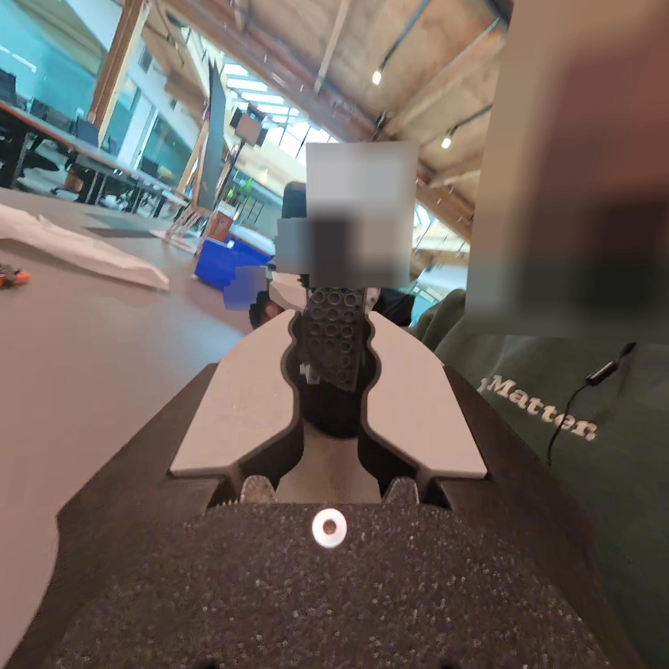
**Do you think the point at (569, 494) or the point at (114, 122) is closer to the camera?**
The point at (569, 494)

**Which one is more distant from the lens: the point at (9, 74) or the point at (441, 147)?**
The point at (441, 147)

**Find the distance between the point at (569, 494) and the point at (9, 74). (Unit: meters)**
4.47 metres

**Need depth of the point at (91, 290) from the camera. (Unit: meters)**
0.37 metres

**How far does the camera sit from the point at (429, 57)? (Unit: meters)**
3.12 metres

